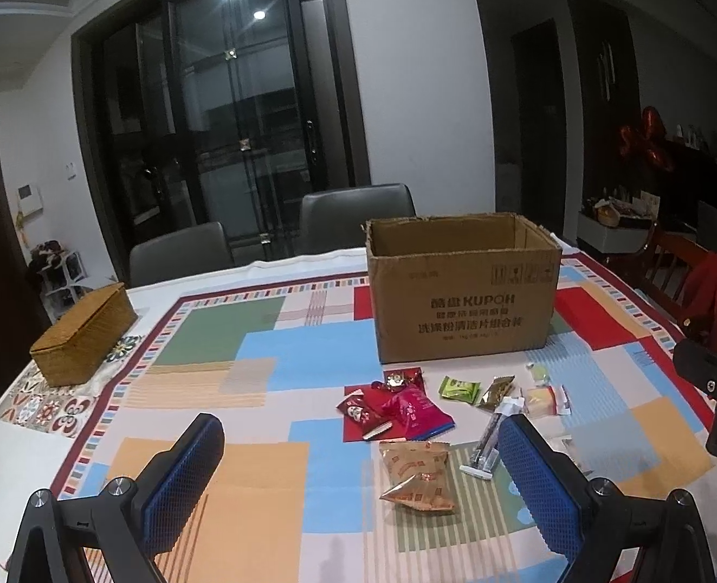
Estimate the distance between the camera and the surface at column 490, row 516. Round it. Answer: 22 cm
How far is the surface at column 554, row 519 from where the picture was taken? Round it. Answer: 6 cm
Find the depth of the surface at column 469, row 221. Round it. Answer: 47 cm
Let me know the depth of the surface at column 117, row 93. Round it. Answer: 141 cm
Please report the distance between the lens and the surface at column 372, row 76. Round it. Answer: 124 cm
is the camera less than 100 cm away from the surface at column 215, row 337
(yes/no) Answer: yes
